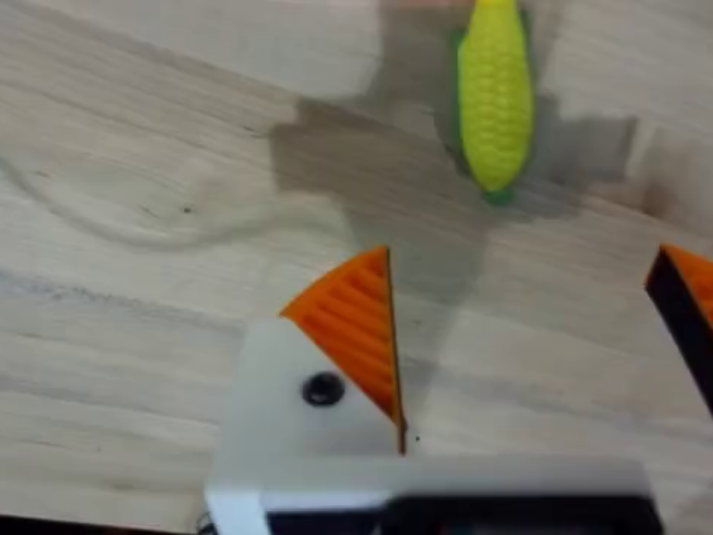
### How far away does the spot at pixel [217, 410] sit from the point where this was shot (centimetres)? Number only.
33.3

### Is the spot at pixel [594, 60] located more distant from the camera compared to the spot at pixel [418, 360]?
No.

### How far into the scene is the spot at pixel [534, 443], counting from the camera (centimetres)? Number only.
35.8

